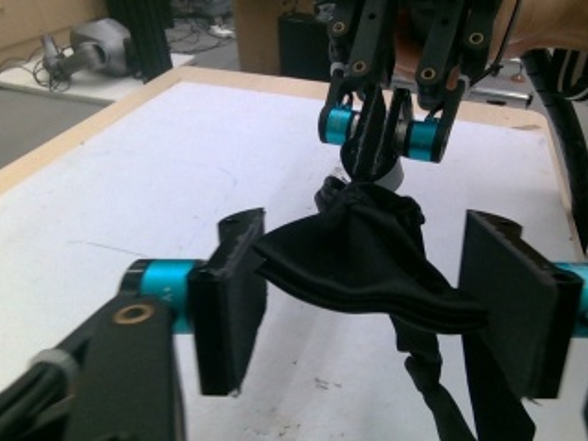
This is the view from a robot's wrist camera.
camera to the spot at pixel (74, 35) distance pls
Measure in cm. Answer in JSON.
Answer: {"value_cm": 215.2}
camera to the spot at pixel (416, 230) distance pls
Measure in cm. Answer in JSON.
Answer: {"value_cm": 12.3}
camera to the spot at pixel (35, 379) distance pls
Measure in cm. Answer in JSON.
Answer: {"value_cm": 6.4}
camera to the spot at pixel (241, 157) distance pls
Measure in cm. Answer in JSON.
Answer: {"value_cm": 43.0}
